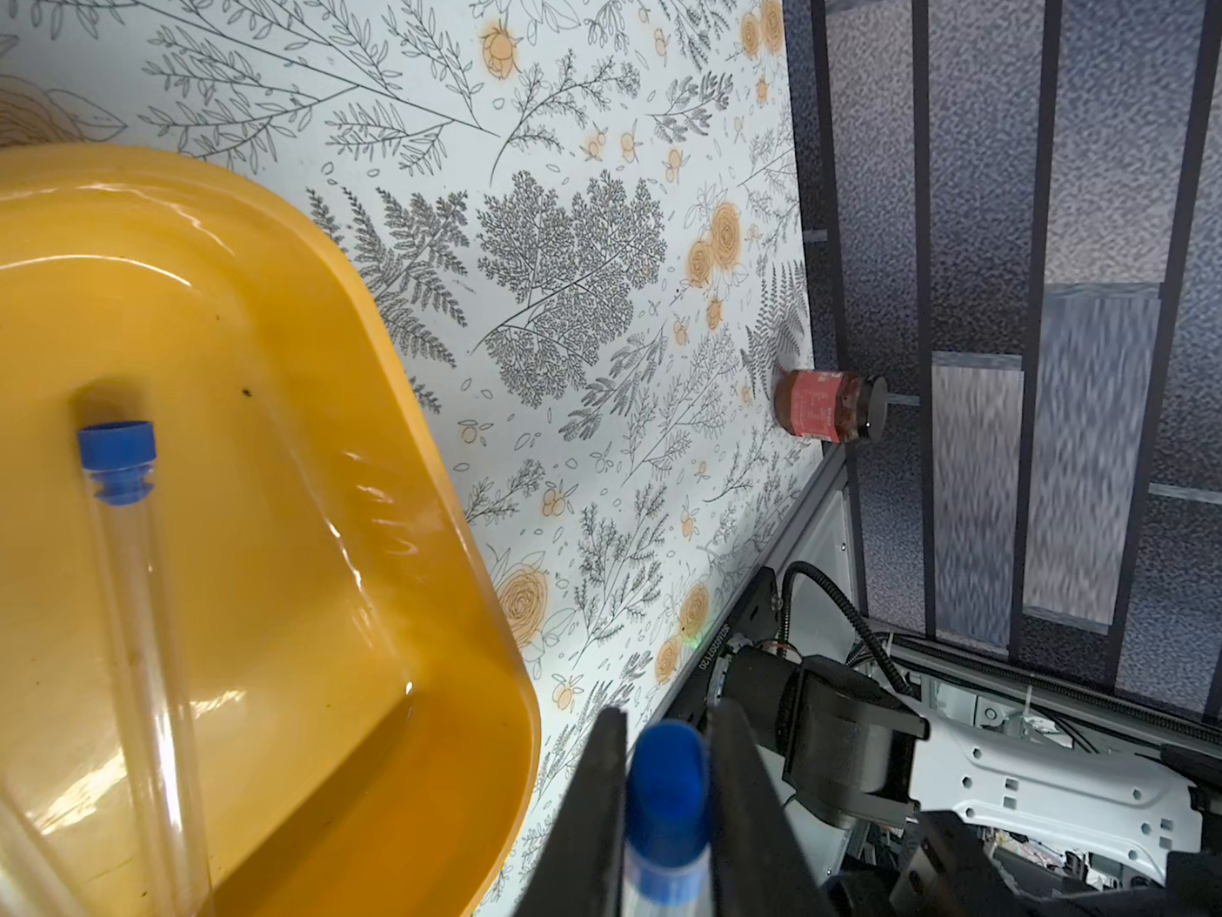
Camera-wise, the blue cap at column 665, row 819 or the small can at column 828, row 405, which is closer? the blue cap
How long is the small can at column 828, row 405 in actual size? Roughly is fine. 9cm
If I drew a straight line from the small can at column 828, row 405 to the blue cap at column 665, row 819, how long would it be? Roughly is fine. 43cm
